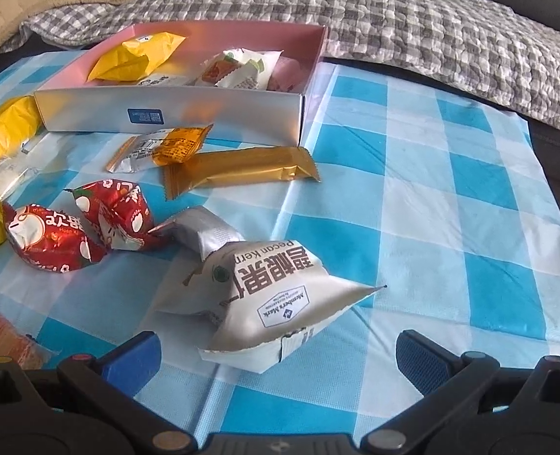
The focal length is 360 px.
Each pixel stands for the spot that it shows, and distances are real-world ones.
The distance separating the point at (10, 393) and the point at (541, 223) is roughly 32cm.
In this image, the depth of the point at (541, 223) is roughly 23cm.
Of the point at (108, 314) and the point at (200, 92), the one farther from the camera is the point at (200, 92).
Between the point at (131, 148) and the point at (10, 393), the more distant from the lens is the point at (131, 148).
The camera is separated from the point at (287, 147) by 26cm.
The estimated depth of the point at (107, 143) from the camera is 28cm.
